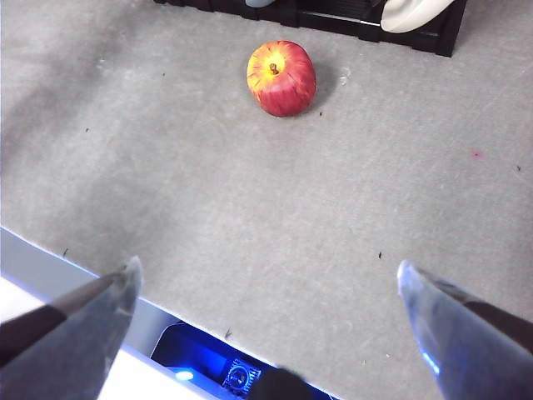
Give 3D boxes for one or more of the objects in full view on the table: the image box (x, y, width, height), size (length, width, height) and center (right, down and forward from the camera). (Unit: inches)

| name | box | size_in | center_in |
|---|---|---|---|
| red apple | [247, 41, 69, 76] | [2.6, 2.2, 2.6] | [0.8, -4.7, 15.6] |

